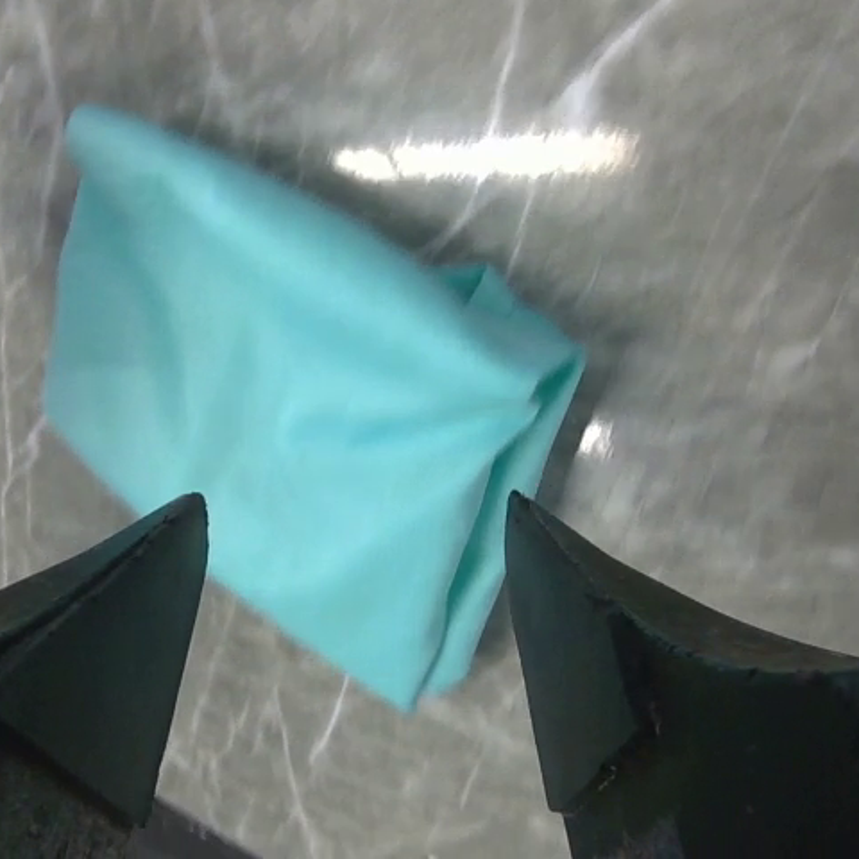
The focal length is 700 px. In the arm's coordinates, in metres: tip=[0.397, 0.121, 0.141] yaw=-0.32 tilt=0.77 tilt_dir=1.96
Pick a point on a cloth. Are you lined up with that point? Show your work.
Cloth: at (357, 401)
Where the gripper would land if it went straight down: (505, 417)
Offset right in the image ≈ -0.056 m
Offset up in the image ≈ -0.005 m, ignoring height (the point only appears above the landing spot because of the viewpoint)
Image right, in the arm's axes = (cos(yaw), sin(yaw)) = (cos(-0.32), sin(-0.32)) = (0.949, -0.315)
Image up, in the arm's axes = (-sin(yaw), cos(yaw)) = (0.315, 0.949)
Move = offset right × image right + offset up × image up = -0.056 × (0.949, -0.315) + (-0.005) × (0.315, 0.949) = (-0.055, 0.013) m
New position = tip + move = (0.397, 0.121) + (-0.055, 0.013) = (0.342, 0.134) m
Length of the move = √((-0.055)² + 0.013²) = 0.057 m
Lined up (within 0.02 m)? 0.057 ≥ 0.02, so no
